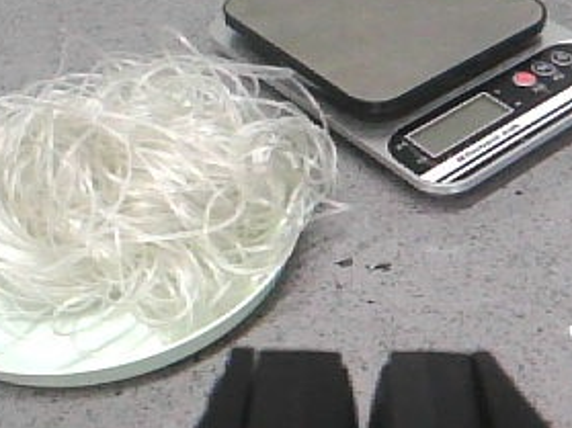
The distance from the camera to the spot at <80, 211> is 40.7 cm.
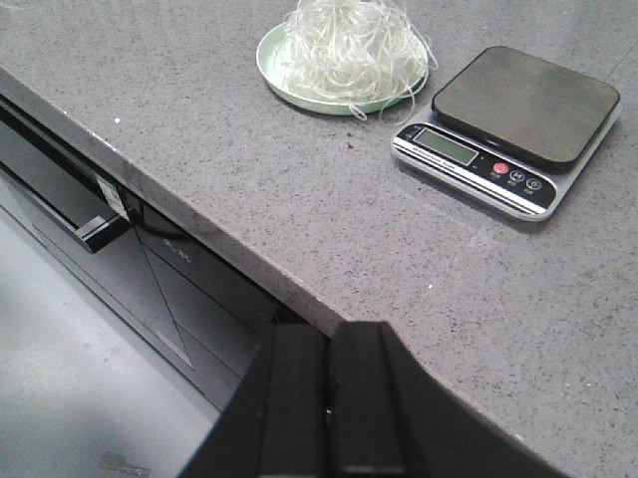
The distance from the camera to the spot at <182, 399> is 113.6 cm.
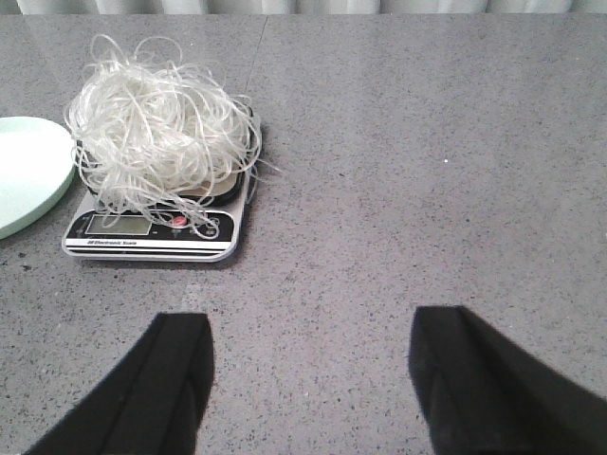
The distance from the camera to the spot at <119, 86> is 40.9 cm.
